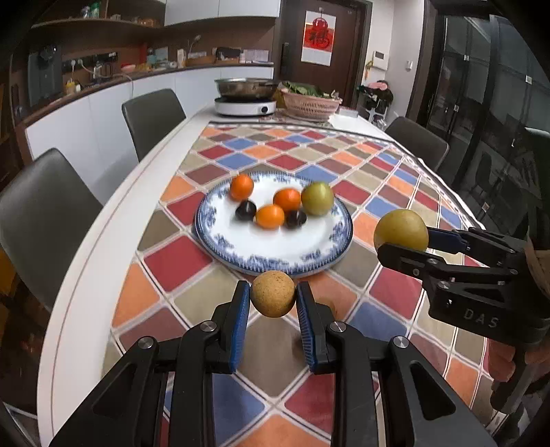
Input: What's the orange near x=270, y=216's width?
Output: About 3.7 centimeters
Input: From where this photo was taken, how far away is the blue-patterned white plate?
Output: About 25.8 centimeters
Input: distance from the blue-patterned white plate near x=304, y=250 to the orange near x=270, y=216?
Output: About 6.1 centimeters
